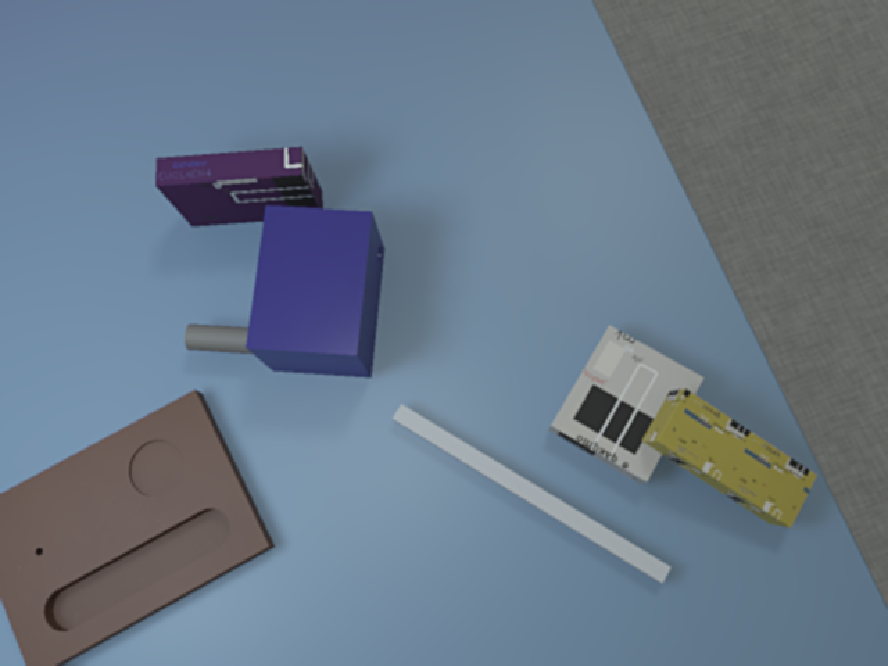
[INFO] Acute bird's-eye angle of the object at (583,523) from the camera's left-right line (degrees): 32
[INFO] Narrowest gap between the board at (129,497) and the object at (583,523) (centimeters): 12
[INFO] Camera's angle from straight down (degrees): 15
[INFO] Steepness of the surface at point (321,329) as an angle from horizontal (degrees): 0
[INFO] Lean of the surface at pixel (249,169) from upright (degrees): 89
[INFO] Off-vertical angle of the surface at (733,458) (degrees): 75
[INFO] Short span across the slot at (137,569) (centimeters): 3
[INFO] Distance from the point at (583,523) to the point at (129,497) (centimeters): 34
